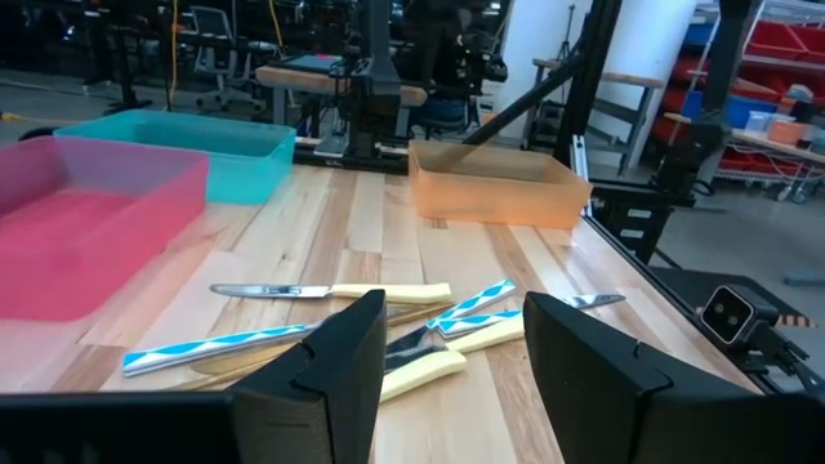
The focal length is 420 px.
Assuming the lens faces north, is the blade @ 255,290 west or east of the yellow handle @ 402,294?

west

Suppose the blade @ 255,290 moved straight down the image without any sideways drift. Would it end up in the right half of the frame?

no

